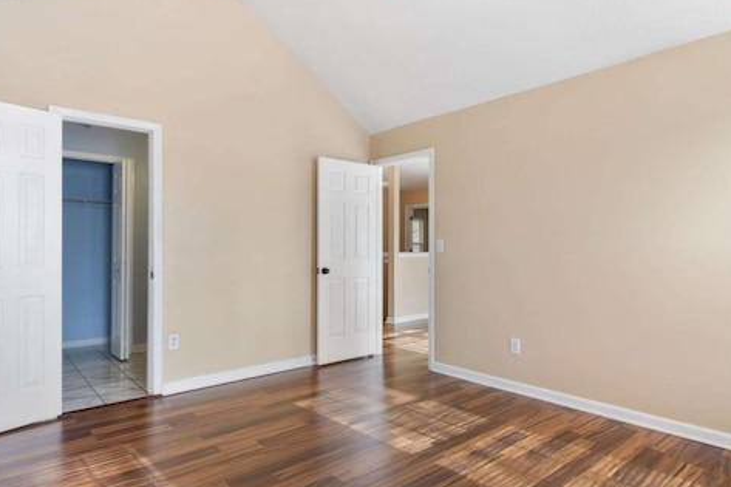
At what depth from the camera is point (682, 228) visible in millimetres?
2942

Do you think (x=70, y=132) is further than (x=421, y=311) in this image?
No

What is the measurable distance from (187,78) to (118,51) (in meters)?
0.53

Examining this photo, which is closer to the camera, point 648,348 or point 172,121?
point 648,348

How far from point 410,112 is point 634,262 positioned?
240 centimetres

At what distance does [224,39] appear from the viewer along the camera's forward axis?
3983 mm

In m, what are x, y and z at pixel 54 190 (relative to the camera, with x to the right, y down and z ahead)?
(-2.09, -0.35, 3.04)

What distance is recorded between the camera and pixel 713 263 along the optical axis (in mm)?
2825

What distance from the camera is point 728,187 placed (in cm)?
277

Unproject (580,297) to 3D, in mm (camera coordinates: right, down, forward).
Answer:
(1585, 405, 3418)

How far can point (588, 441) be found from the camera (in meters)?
2.80

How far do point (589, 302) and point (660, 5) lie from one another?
192 cm

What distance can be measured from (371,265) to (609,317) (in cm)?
238

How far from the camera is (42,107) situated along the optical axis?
3069 mm

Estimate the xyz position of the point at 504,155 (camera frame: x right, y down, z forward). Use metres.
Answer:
(1.16, -0.73, 3.89)

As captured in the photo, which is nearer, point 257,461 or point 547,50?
point 257,461

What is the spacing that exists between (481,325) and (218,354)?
231cm

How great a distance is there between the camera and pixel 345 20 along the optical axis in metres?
3.85

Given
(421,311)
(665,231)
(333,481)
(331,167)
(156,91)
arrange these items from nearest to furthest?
(333,481) < (665,231) < (156,91) < (331,167) < (421,311)

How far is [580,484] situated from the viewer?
2.27 meters

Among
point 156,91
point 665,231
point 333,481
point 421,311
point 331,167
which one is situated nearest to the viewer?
point 333,481

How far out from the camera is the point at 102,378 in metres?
4.02

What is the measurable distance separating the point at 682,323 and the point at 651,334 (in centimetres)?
19
